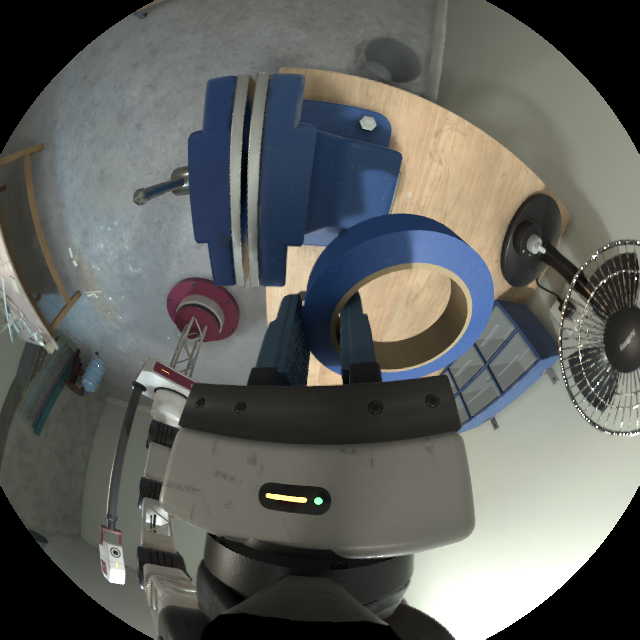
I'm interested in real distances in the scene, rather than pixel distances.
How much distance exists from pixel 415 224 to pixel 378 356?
0.093 meters

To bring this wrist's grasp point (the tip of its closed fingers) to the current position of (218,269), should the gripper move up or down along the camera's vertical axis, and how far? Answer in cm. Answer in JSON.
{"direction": "up", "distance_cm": 3.3}

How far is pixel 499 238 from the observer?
10.27 inches

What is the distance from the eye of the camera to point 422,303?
0.348 metres

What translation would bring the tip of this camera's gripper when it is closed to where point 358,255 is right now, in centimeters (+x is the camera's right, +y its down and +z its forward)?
(1.3, -2.4, -4.7)

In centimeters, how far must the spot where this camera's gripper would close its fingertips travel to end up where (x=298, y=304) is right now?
2.2

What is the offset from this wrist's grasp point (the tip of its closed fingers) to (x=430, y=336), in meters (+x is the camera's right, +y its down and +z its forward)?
(0.075, 0.014, 0.007)

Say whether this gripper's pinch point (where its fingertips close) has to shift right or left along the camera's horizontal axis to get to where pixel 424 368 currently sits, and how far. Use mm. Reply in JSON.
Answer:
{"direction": "right", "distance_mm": 70}

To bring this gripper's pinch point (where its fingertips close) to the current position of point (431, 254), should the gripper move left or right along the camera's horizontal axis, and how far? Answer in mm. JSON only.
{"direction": "right", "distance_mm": 45}

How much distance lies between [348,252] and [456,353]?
0.102 meters

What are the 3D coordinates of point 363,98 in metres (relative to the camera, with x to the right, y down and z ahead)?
(0.046, -0.232, 0.139)

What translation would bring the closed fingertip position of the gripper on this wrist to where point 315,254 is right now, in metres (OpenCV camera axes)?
(-0.008, -0.082, 0.140)

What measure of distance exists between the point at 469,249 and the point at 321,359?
0.336ft

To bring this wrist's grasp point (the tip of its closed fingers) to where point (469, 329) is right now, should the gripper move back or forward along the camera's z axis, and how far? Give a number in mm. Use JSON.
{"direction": "back", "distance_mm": 22}

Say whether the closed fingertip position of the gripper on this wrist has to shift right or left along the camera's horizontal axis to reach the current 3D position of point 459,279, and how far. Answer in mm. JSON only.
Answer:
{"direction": "right", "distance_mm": 64}

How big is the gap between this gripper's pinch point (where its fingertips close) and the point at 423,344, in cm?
7.3

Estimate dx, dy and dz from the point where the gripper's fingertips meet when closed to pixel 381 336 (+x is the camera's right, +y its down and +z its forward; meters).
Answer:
(0.113, 0.033, 0.264)

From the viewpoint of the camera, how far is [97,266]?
97.2 centimetres

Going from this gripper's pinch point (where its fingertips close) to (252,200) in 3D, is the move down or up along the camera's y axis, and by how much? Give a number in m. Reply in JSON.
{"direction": "up", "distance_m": 0.067}

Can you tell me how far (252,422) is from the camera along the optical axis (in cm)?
6.0
